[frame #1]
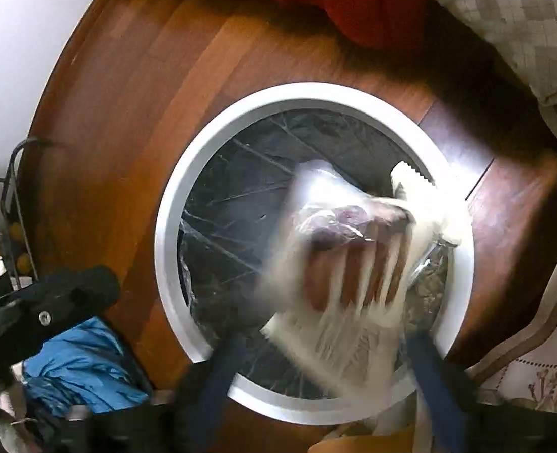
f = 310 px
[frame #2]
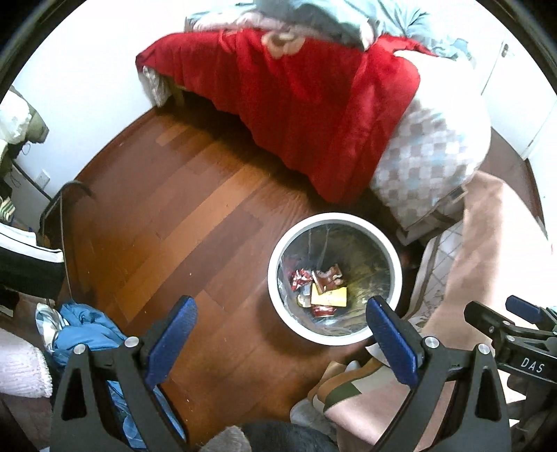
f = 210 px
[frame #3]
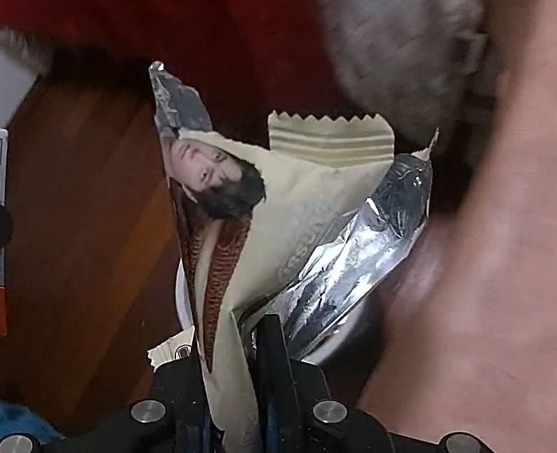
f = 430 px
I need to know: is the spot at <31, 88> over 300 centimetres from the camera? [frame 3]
no
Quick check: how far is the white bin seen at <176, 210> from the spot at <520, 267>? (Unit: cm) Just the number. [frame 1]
44.7
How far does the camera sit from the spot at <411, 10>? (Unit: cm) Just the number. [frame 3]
40.4
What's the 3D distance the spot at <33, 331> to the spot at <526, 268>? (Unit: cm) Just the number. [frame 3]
115.2
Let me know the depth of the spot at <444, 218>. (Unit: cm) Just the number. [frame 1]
15.5
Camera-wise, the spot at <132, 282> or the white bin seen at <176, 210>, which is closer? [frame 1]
white bin seen at <176, 210>
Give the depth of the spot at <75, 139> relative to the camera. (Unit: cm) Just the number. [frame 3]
125.1
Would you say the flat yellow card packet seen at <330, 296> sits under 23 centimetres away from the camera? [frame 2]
no
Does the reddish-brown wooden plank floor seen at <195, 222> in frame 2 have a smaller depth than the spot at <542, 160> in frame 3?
no
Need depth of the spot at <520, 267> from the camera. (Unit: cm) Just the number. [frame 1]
34.4
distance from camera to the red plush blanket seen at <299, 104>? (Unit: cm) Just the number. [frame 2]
47.7
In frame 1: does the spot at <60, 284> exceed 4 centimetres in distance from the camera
yes
